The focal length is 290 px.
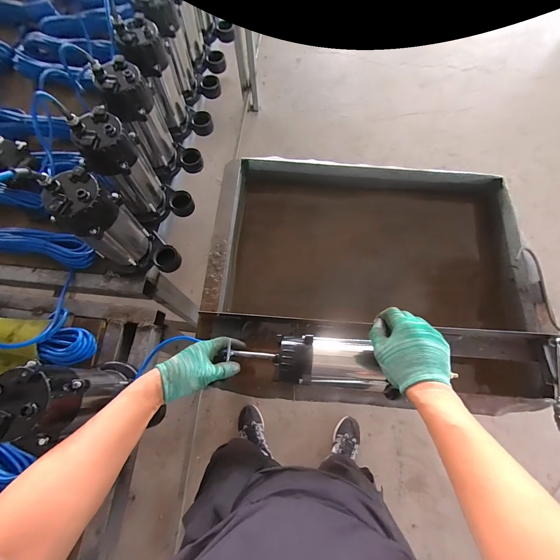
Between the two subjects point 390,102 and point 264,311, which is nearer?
point 264,311

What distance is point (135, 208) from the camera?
2.245ft

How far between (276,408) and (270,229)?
0.875 metres

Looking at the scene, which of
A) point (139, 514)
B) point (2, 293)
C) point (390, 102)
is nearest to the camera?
point (2, 293)

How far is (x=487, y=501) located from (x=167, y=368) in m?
0.427

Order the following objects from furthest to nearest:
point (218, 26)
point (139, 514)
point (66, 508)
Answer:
point (139, 514) → point (218, 26) → point (66, 508)

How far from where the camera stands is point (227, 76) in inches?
73.44

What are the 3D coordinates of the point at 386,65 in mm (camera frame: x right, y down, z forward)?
(791, -1593, 2162)

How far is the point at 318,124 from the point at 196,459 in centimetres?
206.5

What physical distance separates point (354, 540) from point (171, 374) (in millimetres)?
313

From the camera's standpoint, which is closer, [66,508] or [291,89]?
[66,508]

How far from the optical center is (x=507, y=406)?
56.4 cm

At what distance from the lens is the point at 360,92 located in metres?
2.087

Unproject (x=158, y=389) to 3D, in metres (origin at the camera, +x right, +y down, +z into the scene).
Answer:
(-0.181, 0.164, 0.427)

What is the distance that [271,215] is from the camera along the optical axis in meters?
0.866

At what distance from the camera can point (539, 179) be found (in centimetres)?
194.4

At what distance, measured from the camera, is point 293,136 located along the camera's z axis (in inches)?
75.73

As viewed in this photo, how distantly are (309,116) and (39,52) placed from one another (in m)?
1.513

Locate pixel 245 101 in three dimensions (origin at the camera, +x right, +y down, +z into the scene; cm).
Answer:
(-22.0, -113.5, 185.4)

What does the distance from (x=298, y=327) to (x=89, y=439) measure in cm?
38.9

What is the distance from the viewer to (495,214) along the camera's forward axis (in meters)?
0.779

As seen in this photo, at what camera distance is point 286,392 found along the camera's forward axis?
22.44 inches

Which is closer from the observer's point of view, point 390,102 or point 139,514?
point 139,514
